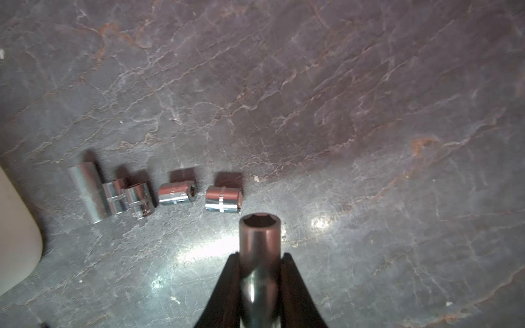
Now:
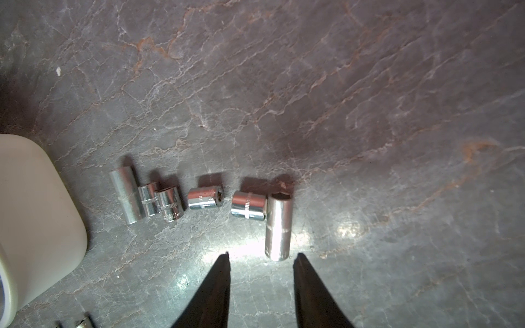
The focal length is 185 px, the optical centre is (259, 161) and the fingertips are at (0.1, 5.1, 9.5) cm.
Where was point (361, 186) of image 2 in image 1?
[328, 178]
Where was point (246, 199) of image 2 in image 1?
[220, 193]
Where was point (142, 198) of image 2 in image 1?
[107, 195]
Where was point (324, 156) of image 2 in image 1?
[295, 150]
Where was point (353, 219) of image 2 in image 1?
[321, 209]
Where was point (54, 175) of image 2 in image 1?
out of view
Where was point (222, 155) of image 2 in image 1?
[195, 150]
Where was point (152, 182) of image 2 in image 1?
[119, 179]
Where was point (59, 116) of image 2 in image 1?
[4, 105]
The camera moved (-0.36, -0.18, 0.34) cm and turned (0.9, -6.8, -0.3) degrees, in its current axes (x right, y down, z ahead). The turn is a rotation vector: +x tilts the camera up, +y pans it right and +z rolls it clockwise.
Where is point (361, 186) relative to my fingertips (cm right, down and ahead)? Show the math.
Match in image 1: (328, 178)
Lens distortion: small
Without the rotation = (328, 178) rotated by (-0.9, 6.8, 0.3) degrees = (354, 182)
Disparity in x = 354 - 361 = -7 px, too small to triangulate
Estimated depth ≈ 13.9 cm
Right of the camera ≈ 7.8 cm
Down from the camera ≈ 1.8 cm
From the fingertips = (right, down, depth) - fingertips = (7.8, 1.8, 13.9) - (0.1, 5.1, 9.5) = (7.7, -3.3, 4.4) cm
Would the fingertips close on that exact spot? no
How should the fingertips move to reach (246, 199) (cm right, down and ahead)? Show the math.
Match in image 1: (220, 193)
Lens distortion: small
Without the rotation = (220, 193) rotated by (-0.9, 6.8, 0.3) degrees = (242, 195)
Disparity in x = 242 - 246 = -4 px, too small to triangulate
Estimated depth ≈ 14.1 cm
Right of the camera ≈ -1.0 cm
Down from the camera ≈ 2.7 cm
From the fingertips = (right, down, depth) - fingertips = (-1.0, 2.7, 14.1) - (0.1, 5.1, 9.5) = (-1.1, -2.4, 4.6) cm
Would the fingertips close on that exact spot? no
